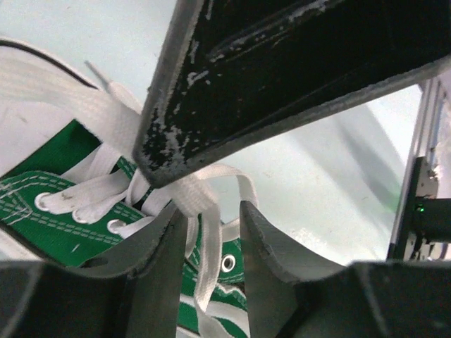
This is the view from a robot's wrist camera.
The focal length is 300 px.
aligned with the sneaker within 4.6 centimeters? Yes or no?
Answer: No
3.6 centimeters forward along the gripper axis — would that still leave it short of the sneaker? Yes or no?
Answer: No
